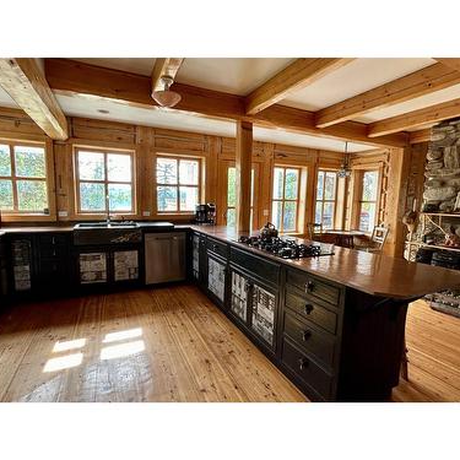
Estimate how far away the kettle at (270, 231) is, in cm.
258.6
